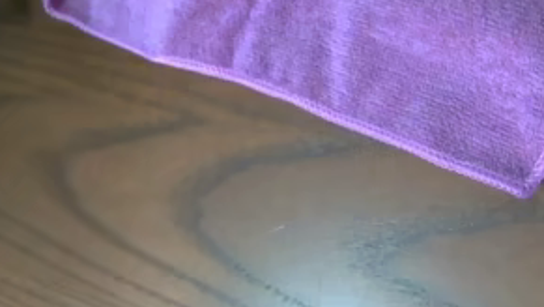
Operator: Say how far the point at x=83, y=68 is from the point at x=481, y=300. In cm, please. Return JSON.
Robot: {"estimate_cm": 23.5}
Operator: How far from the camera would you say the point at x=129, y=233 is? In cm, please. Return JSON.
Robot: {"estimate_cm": 31.2}
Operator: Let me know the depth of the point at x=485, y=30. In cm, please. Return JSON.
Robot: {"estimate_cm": 23.1}
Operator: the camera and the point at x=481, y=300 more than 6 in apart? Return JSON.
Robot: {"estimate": true}
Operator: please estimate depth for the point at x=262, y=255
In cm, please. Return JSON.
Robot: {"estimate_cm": 27.4}
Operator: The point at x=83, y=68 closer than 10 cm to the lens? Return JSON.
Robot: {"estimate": false}
